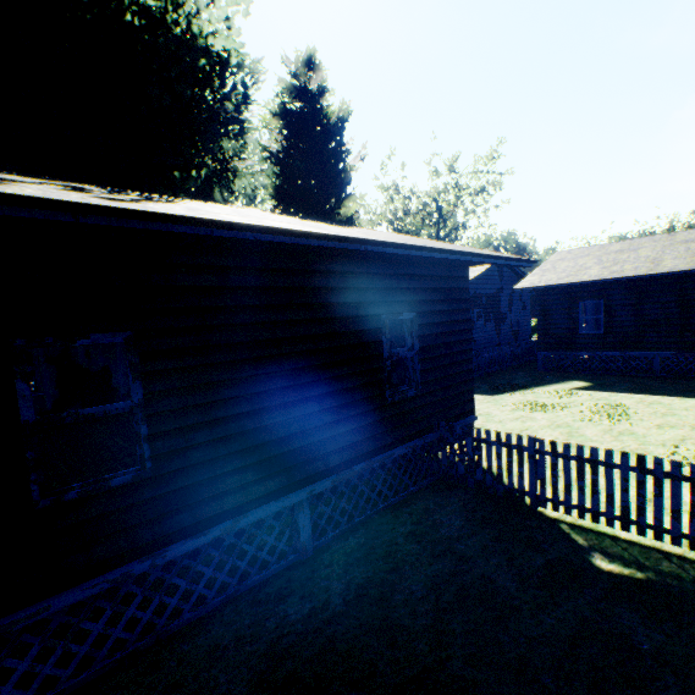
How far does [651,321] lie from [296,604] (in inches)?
757

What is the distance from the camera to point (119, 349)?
13.0m

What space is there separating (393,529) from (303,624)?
2305 mm

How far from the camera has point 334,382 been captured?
6188 mm

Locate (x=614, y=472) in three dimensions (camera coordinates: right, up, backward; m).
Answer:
(5.49, -2.56, -7.97)

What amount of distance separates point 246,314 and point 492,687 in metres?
4.76

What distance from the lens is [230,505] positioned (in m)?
4.98

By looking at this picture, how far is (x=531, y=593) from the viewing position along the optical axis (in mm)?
4753

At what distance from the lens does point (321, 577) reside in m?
5.35

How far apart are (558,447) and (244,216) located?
352 inches

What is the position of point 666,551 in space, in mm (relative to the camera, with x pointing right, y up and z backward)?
(4408, -2822, -5346)

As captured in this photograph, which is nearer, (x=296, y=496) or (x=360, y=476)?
(x=296, y=496)

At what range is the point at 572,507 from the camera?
6290 millimetres

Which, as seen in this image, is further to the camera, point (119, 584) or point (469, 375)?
point (469, 375)

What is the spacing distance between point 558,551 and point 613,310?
16.5 m

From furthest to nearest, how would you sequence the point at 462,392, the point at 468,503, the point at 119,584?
the point at 462,392
the point at 468,503
the point at 119,584

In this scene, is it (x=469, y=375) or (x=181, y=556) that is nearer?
(x=181, y=556)

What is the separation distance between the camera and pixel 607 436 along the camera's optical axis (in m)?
10.1

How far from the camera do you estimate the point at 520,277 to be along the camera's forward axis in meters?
26.9

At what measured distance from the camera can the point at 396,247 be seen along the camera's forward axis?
528 centimetres

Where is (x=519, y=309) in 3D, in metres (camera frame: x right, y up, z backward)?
(11.95, 2.64, -27.17)

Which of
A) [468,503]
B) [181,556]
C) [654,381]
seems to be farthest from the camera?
[654,381]

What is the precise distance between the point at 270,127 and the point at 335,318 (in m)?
15.8
